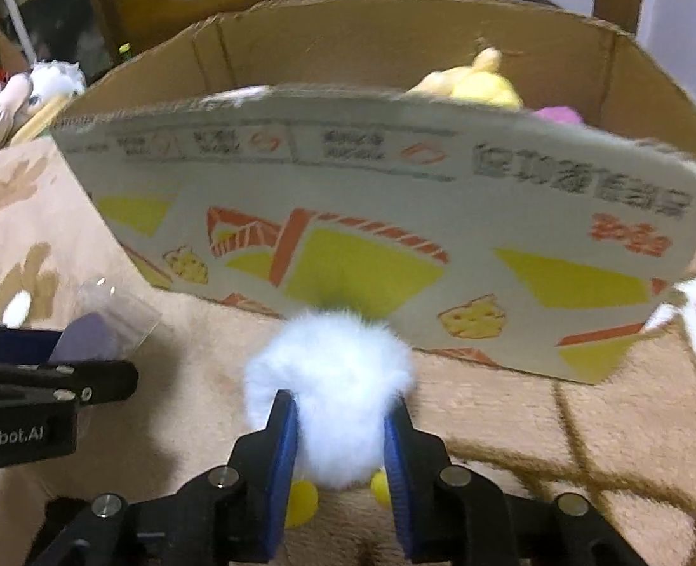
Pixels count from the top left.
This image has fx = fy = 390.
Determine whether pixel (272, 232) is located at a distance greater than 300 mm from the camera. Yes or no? no
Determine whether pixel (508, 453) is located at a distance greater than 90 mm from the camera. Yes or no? yes
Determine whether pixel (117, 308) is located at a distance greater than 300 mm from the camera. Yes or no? no
